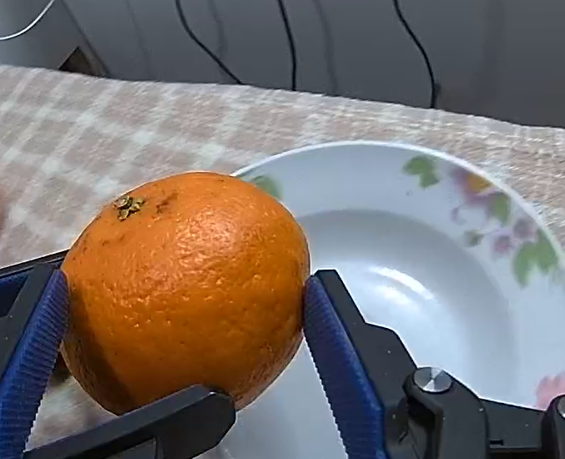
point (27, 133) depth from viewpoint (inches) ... 13
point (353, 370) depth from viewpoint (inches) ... 4
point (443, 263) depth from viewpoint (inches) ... 8
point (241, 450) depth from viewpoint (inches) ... 7
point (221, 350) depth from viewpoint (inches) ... 4
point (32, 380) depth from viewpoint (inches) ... 3
